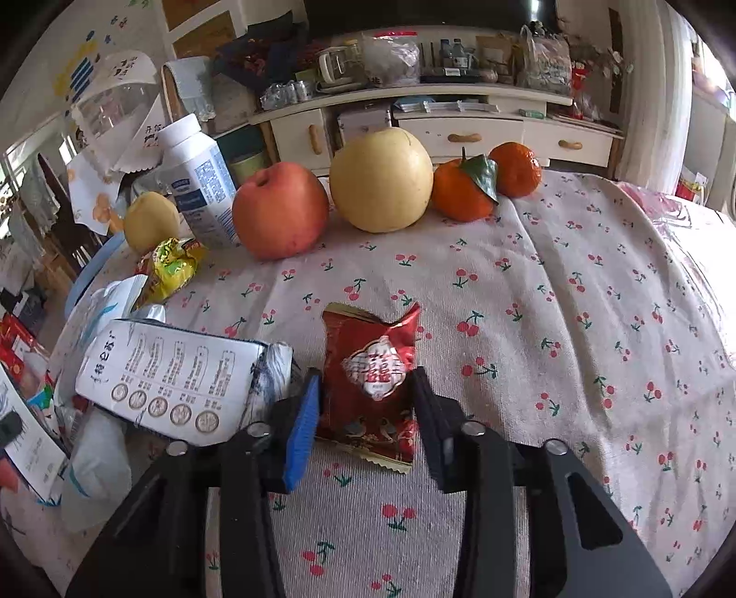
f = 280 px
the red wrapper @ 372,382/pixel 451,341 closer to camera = red wrapper @ 372,382
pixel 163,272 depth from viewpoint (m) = 0.19
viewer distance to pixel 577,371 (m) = 0.12
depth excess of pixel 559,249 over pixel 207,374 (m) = 0.06
